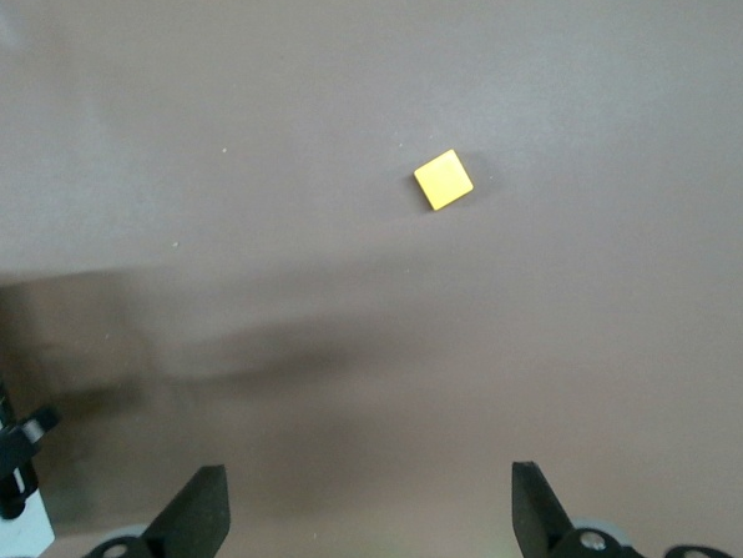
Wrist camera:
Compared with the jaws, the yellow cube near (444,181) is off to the right.
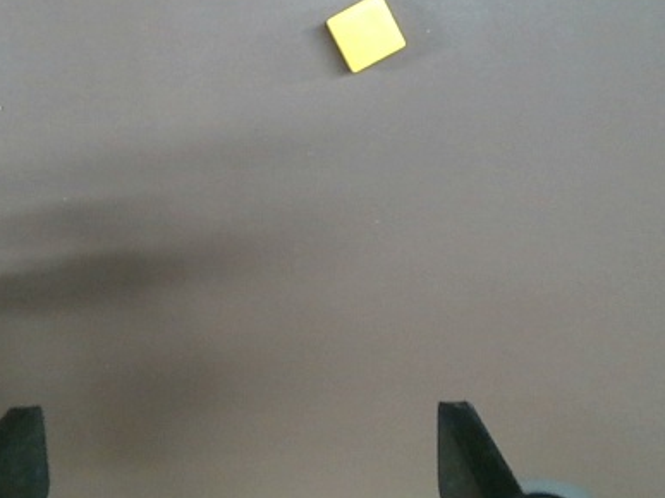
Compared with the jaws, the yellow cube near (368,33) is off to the right.
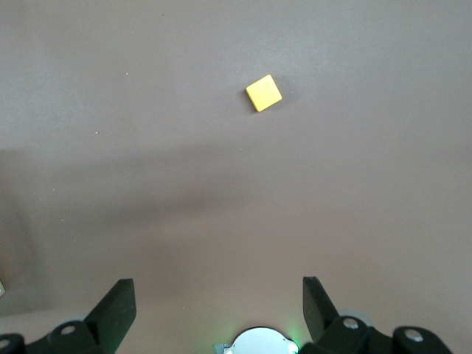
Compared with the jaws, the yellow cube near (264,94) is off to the right.
